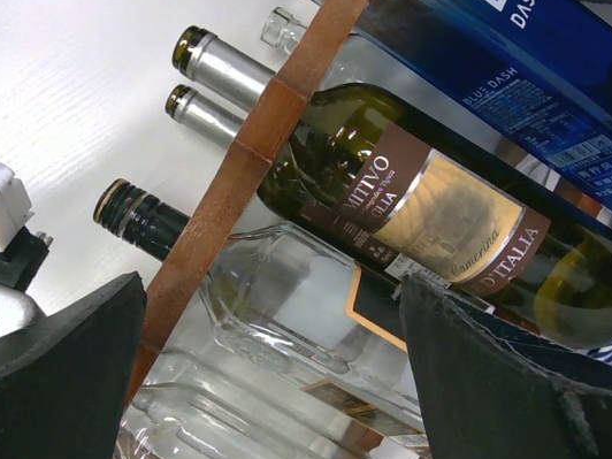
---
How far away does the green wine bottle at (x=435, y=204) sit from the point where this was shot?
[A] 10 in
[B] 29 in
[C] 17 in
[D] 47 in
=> [A]
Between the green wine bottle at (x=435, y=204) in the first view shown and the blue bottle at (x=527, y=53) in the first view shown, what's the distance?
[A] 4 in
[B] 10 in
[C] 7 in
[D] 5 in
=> [A]
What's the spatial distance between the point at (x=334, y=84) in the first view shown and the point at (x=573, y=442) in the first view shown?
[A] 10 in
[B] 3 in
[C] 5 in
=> [A]
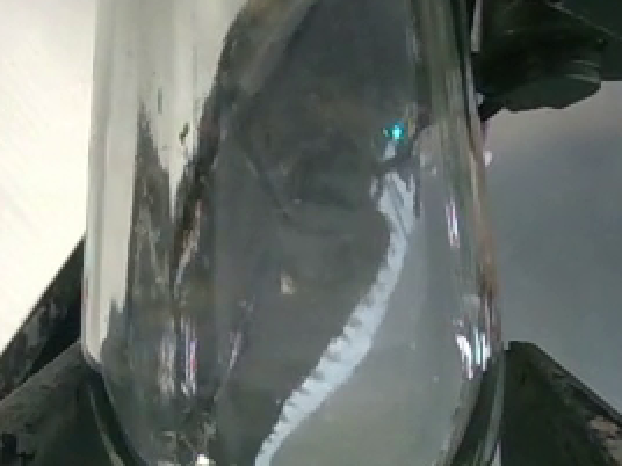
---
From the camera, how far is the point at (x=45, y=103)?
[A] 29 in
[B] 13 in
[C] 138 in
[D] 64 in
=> [B]
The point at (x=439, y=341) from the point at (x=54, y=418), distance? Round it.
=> 2 in
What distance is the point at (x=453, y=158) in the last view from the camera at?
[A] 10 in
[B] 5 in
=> [B]
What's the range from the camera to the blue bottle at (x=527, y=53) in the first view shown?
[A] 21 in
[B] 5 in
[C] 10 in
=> [C]
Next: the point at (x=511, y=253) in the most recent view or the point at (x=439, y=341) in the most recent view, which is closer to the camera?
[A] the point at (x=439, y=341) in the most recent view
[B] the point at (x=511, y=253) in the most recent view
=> [A]
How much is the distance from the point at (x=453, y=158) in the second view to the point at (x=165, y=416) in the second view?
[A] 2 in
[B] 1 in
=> [A]
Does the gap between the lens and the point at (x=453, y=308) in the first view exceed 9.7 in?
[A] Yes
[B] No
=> [B]
